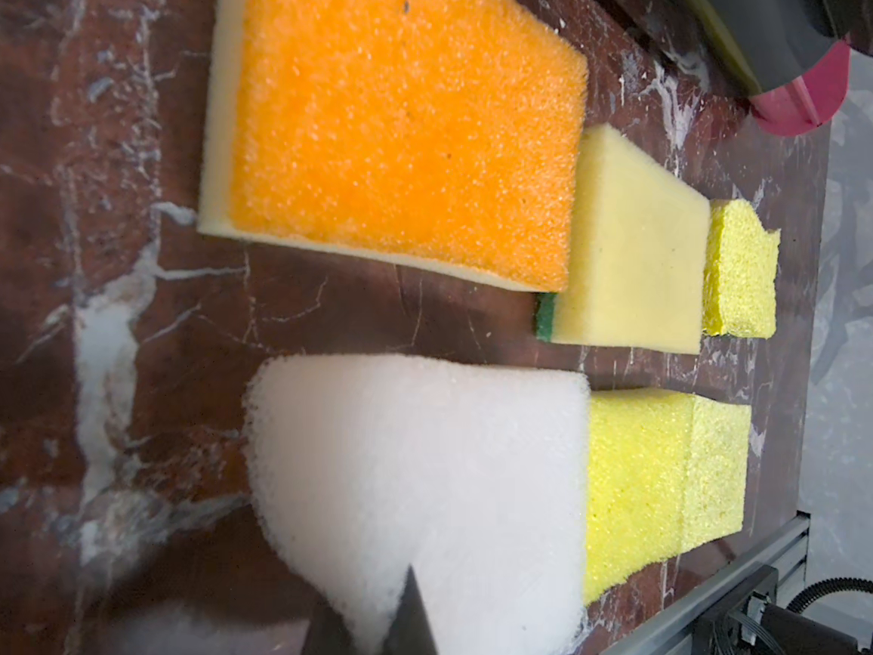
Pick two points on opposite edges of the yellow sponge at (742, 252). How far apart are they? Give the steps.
Physical size ≈ 7.1 cm
Endpoints: (738, 335), (745, 201)
Apparent size = √((745 - 738)² + (335 - 201)²) = 134 px
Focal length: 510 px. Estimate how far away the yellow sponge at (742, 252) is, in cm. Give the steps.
Depth = focal length × physical size / apparent size = 510 × 7.1 / 134 = 27.0 cm
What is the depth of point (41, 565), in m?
0.087
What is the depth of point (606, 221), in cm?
17.6
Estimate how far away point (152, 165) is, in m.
0.096
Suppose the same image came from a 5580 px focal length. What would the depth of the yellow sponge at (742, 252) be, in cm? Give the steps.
Depth = focal length × physical size / apparent size = 5580 × 7.1 / 134 = 295.7 cm
